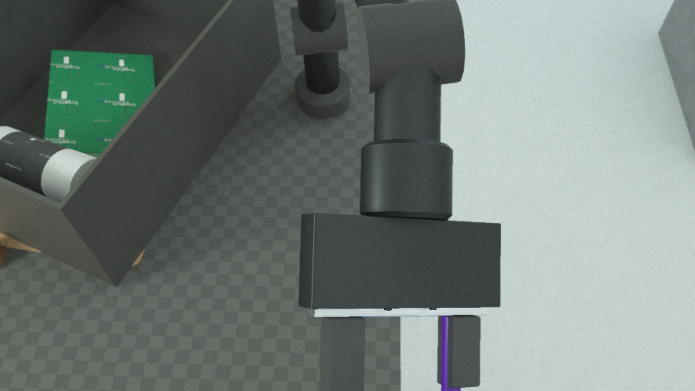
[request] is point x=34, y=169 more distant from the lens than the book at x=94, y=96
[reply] no
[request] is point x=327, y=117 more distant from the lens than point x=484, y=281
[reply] yes
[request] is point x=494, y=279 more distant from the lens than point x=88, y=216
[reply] no
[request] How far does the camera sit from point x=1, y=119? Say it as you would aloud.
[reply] nine hundred seven millimetres
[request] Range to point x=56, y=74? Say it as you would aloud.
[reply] eight hundred seventy-five millimetres
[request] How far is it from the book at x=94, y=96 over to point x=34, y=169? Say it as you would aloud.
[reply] one hundred eighty-seven millimetres
